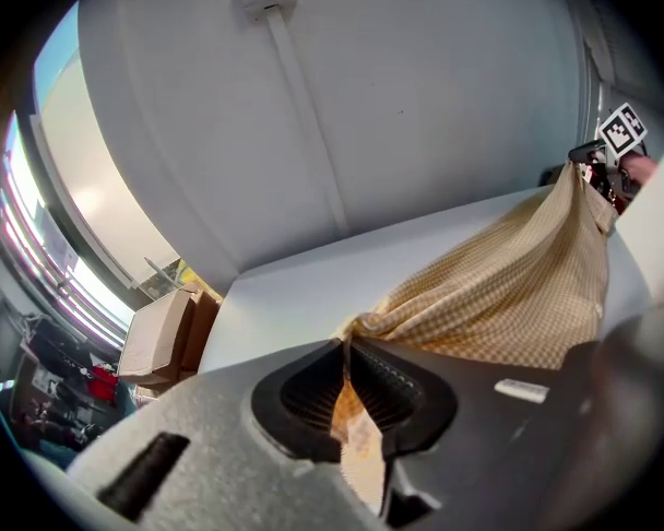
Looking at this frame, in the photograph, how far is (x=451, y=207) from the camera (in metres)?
0.37

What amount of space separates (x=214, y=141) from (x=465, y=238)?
18.22 inches

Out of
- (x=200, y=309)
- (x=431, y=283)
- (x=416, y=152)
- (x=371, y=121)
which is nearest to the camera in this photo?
(x=431, y=283)

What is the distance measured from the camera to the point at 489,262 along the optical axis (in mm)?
180

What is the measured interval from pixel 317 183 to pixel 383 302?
24.5 cm

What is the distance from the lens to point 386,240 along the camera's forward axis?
0.30 m

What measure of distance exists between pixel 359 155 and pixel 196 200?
325mm

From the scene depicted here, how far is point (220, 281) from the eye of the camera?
0.37 meters

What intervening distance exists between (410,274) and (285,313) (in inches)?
7.94

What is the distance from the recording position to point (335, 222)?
0.35 meters

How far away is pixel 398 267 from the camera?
248 millimetres

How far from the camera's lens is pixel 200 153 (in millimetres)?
207

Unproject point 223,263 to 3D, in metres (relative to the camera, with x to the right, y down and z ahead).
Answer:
(-0.253, -0.002, 0.348)

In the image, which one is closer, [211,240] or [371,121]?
[371,121]

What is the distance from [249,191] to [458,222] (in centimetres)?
40.8

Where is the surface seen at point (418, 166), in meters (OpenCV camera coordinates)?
(0.189, -0.217, 0.299)

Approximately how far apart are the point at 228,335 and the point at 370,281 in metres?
0.26

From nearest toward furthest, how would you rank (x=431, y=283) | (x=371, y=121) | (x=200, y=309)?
(x=431, y=283)
(x=371, y=121)
(x=200, y=309)

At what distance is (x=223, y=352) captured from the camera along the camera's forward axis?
0.23 metres

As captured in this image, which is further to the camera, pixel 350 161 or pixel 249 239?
pixel 249 239

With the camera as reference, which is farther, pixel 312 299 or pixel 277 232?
pixel 277 232

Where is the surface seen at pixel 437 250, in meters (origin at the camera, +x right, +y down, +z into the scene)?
(0.173, -0.024, 0.241)

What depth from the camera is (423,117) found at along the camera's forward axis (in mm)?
231
